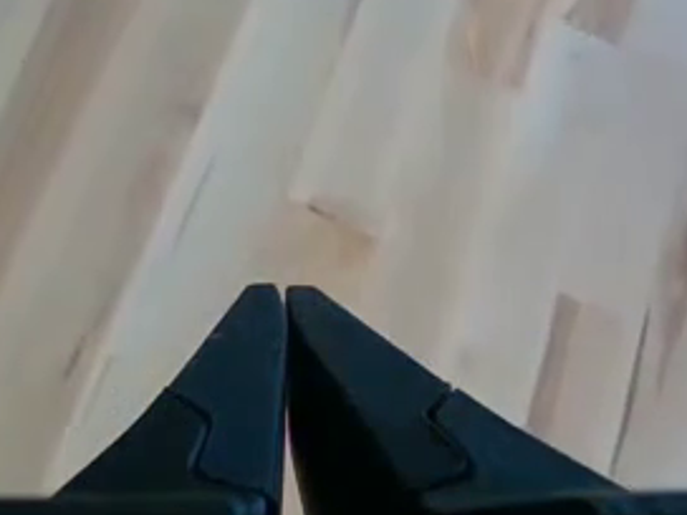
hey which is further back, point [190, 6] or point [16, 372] Point [190, 6]
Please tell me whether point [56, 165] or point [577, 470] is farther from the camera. Point [56, 165]
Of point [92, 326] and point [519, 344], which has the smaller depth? Point [92, 326]
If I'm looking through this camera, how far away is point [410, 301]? 14.1 inches
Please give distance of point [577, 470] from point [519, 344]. 12.3 inches
